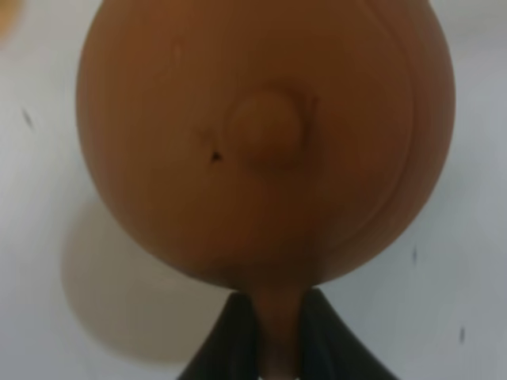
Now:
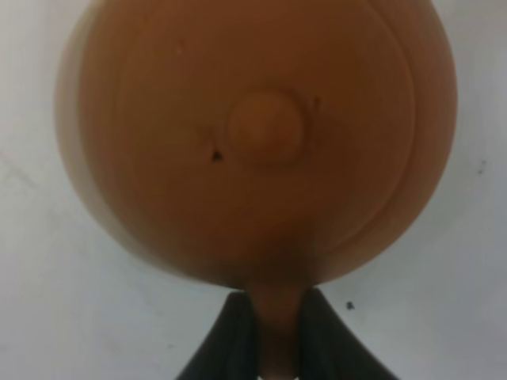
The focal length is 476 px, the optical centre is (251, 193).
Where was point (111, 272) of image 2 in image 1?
[62, 325]
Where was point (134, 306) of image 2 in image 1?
[73, 352]
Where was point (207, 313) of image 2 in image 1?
[126, 363]
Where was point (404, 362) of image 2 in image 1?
out of view
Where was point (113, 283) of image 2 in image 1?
[62, 333]
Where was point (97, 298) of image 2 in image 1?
[47, 342]
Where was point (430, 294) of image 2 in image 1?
hidden
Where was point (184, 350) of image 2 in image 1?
out of view
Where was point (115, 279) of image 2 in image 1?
[63, 330]
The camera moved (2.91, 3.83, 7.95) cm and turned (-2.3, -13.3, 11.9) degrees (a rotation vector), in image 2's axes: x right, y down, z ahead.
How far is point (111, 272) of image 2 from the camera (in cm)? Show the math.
Same point in image 1: (62, 325)
Lens distortion: small
With the camera's turn undone = (62, 325) rotated by (2.3, 13.3, -11.9) degrees = (208, 321)
Parallax in x = 208 - 111 = 97 px
Pixels from centre = 208 - 251 = -43 px
Depth = (focal length * move right - pixels from centre * move ahead) / parallax = (476 * 2.91 - (-43) * 7.95) / 97 = (1385.16 - (-341.85)) / 97 = 1727.01 / 97 = 17.8 cm
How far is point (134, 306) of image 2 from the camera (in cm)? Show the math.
Same point in image 1: (73, 352)
Lens distortion: small
With the camera's turn undone = (73, 352) rotated by (2.3, 13.3, -11.9) degrees = (223, 344)
Parallax in x = 223 - 134 = 89 px
Pixels from centre = 223 - 251 = -28 px
Depth = (focal length * move right - pixels from centre * move ahead) / parallax = (476 * 2.91 - (-28) * 7.95) / 89 = (1385.16 - (-222.6)) / 89 = 1607.76 / 89 = 18.1 cm
